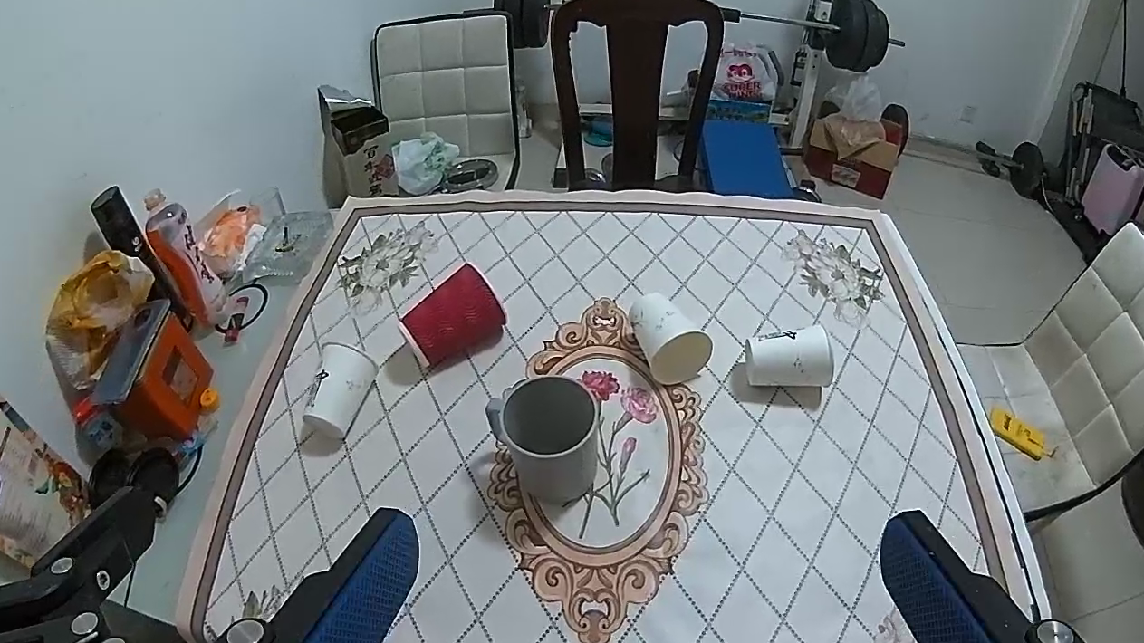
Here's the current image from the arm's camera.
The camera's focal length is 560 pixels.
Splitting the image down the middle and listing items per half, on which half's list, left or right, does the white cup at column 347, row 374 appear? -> Left.
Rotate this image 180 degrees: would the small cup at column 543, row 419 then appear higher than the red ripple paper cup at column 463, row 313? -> Yes.
